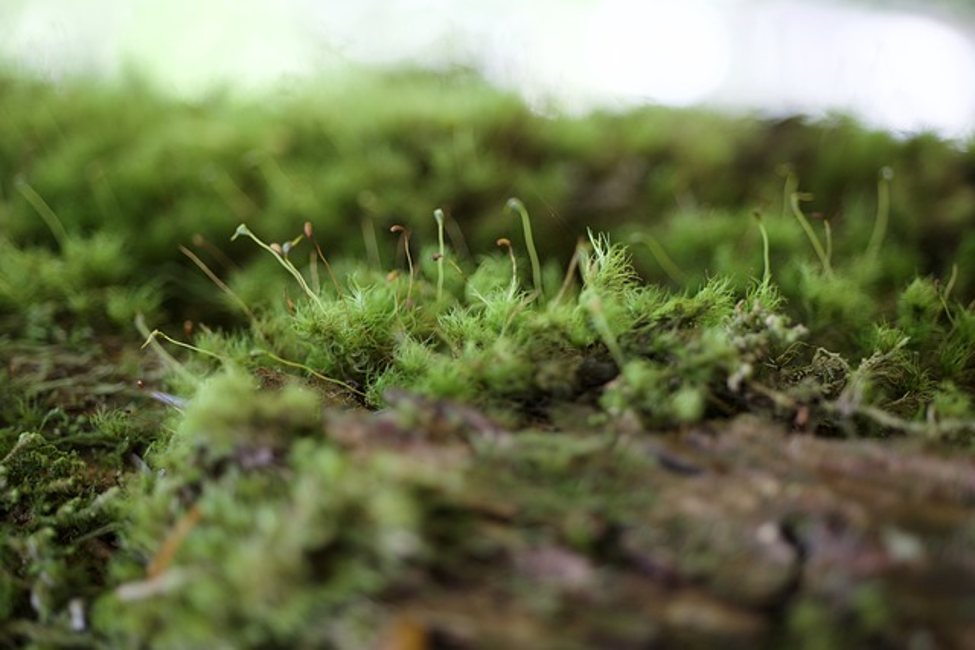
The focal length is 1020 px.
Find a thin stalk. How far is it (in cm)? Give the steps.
Position in the image: (310, 372)
Endpoints: (253, 350), (364, 395)
Apparent size = √((364 − 253)² + (395 − 350)²) = 120 px
True size ≈ 1.6 cm
Distance = focal length × true size ÷ apparent size = 1020 × 1.6 ÷ 120 = 13.6 cm
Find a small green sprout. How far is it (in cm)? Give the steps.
Position in the image: (529, 242)
Endpoints: (515, 198), (543, 296)
Apparent size = √((543 − 515)² + (296 − 198)²) = 102 px
True size ≈ 1.7 cm
Distance = focal length × true size ÷ apparent size = 1020 × 1.7 ÷ 102 = 17.0 cm
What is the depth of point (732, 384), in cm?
12.4
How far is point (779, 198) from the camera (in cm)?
20.0
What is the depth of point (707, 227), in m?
0.187
